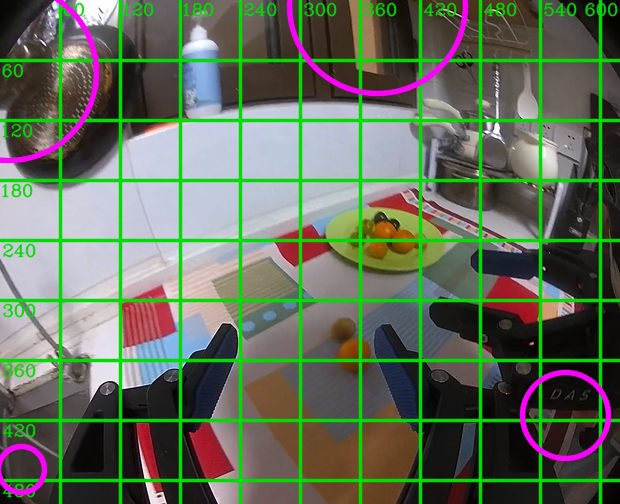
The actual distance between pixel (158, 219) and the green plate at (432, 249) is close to 43.8 cm.
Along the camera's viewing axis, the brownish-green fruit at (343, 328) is 24.9 cm out.
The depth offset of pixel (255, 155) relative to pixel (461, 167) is -16.0 cm.
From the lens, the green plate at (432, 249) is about 37.7 cm away.
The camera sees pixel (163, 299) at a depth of 31.5 cm.
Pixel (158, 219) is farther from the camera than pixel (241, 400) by 11.1 cm.
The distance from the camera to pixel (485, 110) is 46.0 cm.
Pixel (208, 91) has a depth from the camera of 27.6 cm.
